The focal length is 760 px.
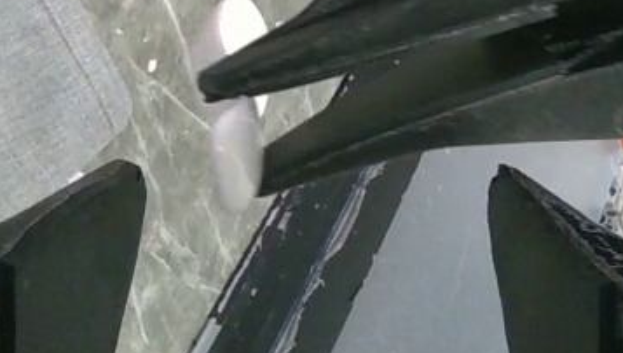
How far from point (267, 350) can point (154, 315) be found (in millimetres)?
99

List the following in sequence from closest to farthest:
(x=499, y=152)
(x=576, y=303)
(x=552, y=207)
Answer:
(x=576, y=303) < (x=552, y=207) < (x=499, y=152)

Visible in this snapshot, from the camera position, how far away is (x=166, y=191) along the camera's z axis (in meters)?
0.452

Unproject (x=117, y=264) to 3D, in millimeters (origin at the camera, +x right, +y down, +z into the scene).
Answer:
(-34, 15, 137)

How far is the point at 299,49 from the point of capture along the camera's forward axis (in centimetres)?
14.4

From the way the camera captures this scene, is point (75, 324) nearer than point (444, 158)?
Yes

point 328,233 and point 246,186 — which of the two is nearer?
point 246,186

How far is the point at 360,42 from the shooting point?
0.141 m

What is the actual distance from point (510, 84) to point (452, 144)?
0.052 ft

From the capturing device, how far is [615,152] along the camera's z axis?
985mm

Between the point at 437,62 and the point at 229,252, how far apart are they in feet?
1.185

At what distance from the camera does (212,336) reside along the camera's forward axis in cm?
49.1

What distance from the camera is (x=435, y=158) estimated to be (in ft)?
2.152

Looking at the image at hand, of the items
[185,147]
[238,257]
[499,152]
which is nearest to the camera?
[185,147]

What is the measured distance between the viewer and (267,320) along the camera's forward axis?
0.524 meters

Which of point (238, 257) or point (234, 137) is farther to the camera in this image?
point (238, 257)

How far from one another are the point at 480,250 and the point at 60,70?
0.488m

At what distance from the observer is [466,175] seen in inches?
27.46

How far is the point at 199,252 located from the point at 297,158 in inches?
13.41

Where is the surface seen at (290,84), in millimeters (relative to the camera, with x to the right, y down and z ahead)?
(-4, -18, 147)

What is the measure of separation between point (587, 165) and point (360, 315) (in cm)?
46.0

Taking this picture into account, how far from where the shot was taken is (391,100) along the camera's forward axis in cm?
14.7

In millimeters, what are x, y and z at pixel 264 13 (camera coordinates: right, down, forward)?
(-31, -108, 493)
